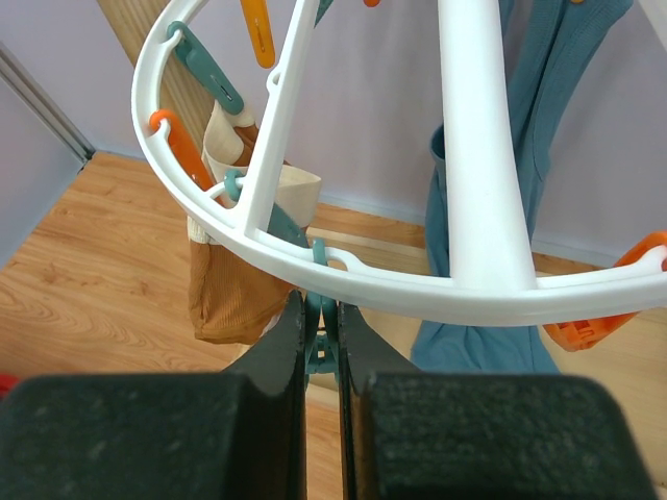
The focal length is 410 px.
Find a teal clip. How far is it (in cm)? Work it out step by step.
Location: (191, 52)
Edges: (194, 77), (214, 60)
Apparent size = √((214 − 194)² + (77 − 60)²) = 26 px
Physical size ≈ 1.3 cm
Distance = focal length × physical size ÷ apparent size = 410 × 1.3 ÷ 26 = 20.5 cm
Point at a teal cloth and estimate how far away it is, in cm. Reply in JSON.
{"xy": [566, 31], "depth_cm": 27.8}
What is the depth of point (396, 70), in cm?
45.8
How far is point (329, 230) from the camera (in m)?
0.674
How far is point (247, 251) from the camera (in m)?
0.122
